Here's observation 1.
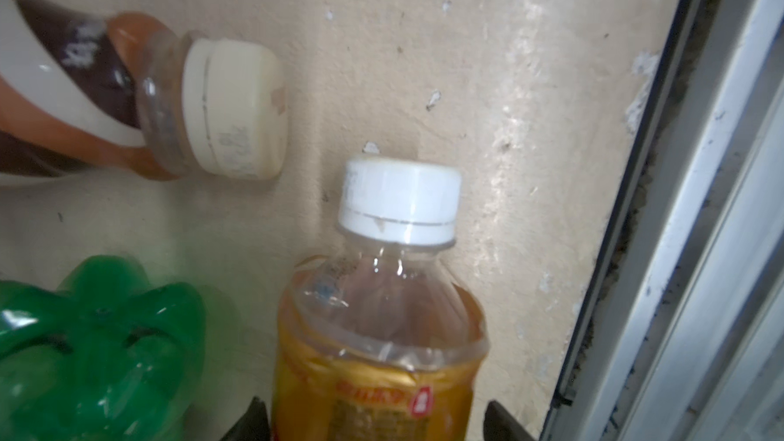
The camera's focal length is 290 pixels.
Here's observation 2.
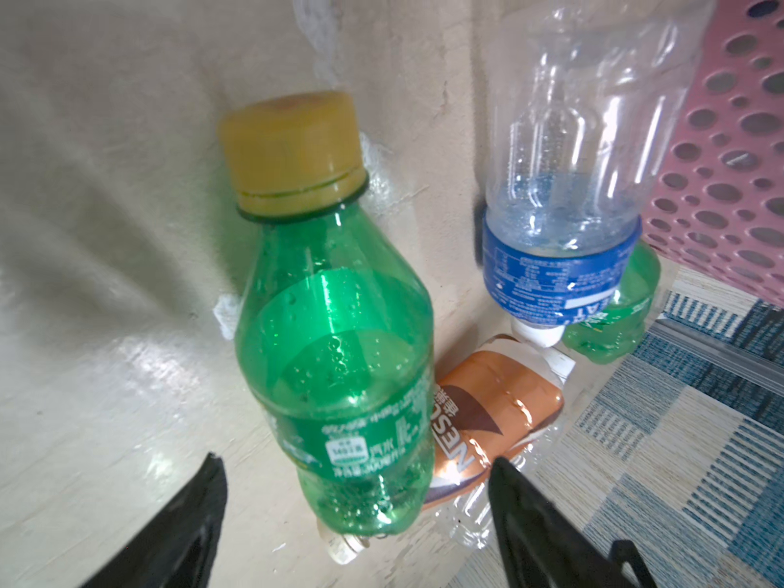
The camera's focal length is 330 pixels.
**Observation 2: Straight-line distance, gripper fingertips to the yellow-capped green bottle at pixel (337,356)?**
approximately 3.8cm

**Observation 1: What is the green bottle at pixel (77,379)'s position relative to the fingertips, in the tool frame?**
7.4cm to the left, 2.7cm up, 0.9cm back

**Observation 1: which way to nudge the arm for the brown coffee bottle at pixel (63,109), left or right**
left

